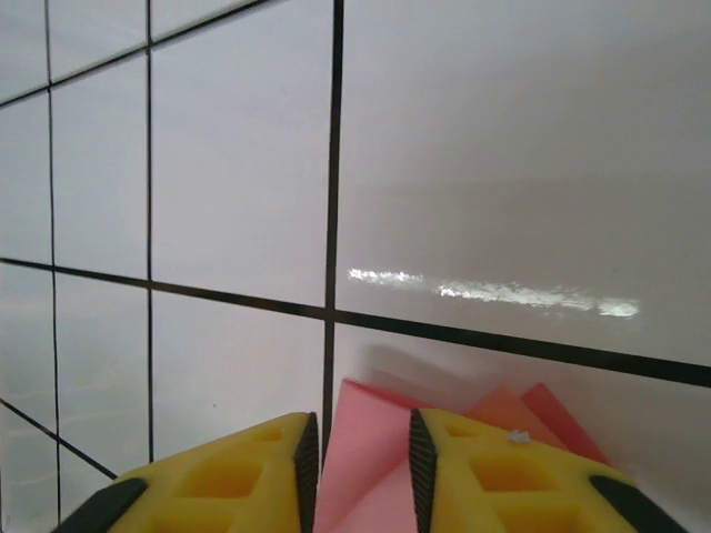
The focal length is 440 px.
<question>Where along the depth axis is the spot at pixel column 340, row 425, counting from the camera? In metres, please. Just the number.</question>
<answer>0.132</answer>
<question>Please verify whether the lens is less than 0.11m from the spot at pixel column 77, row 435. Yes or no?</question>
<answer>No</answer>
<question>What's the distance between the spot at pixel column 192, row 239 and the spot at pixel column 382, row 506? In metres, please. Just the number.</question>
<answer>0.116</answer>
